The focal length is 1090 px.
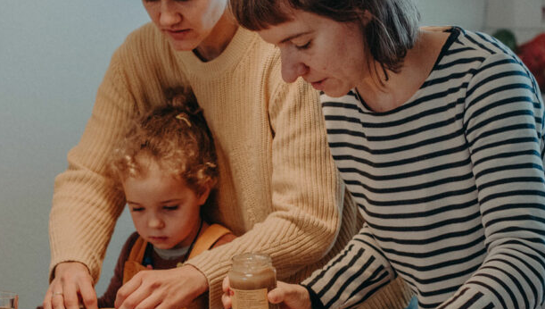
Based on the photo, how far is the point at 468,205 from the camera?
1418mm

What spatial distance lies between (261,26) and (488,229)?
38cm

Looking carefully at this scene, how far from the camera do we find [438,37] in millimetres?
1461

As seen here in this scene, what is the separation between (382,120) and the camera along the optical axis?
1.47m

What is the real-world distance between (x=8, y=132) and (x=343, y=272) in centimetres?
101

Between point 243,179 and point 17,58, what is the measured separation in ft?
2.34

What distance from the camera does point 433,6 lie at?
343 centimetres

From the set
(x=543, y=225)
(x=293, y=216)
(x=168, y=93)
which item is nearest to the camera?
(x=543, y=225)

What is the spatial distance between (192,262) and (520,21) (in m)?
2.23

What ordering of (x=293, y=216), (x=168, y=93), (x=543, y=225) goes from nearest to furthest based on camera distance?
(x=543, y=225) < (x=293, y=216) < (x=168, y=93)

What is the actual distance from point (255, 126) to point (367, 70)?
41cm

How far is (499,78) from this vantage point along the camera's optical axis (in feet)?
4.51

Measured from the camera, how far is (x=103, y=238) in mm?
1885

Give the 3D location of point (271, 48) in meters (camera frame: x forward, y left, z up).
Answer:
(1.80, 0.00, 0.17)

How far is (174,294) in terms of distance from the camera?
5.25 feet

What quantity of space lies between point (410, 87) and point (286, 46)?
181 millimetres

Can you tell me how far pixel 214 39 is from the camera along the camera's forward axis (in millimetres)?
1844

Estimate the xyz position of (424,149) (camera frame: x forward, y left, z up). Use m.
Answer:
(1.44, -0.20, 0.01)

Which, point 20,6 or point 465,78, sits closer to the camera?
point 465,78

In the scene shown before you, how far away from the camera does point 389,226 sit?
4.94 feet

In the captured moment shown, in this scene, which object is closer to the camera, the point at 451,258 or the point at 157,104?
the point at 451,258

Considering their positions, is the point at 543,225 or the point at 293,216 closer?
the point at 543,225

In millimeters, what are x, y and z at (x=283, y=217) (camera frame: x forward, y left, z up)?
(1687, -17, -97)
